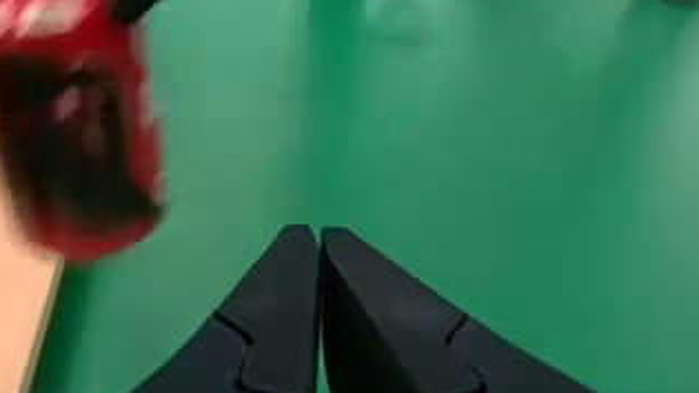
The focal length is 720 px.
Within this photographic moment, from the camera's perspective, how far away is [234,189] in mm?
462

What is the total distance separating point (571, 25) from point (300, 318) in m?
0.60

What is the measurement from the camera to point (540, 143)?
0.52 m

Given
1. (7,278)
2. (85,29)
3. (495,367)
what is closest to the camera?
(495,367)

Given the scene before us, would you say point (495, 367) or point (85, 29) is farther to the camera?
point (85, 29)

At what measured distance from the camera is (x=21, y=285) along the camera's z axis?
34.1cm

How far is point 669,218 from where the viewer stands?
0.48m

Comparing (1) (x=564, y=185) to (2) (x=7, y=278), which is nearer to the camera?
(2) (x=7, y=278)

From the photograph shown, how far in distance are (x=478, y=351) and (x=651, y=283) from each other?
0.41 meters

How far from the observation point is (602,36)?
2.030 feet

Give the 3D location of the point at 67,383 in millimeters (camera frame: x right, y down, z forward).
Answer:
(-144, 95, 357)

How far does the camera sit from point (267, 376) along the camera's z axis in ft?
0.21

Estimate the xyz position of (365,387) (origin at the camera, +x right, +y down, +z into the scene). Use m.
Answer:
(0.001, 0.020, 0.079)

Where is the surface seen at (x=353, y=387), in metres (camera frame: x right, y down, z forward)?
(0.000, 0.022, 0.085)

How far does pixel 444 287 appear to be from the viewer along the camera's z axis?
0.42 meters

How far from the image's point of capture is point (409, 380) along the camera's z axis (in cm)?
6.5

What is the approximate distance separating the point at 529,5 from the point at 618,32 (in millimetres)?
75

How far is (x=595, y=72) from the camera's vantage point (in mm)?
583

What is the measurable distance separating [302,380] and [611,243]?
1.406ft

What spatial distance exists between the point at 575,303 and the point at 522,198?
8.1cm

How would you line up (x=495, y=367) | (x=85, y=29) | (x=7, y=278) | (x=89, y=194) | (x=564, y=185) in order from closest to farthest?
(x=495, y=367), (x=85, y=29), (x=89, y=194), (x=7, y=278), (x=564, y=185)

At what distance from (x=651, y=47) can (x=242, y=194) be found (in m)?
0.37

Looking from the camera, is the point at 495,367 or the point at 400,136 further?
the point at 400,136
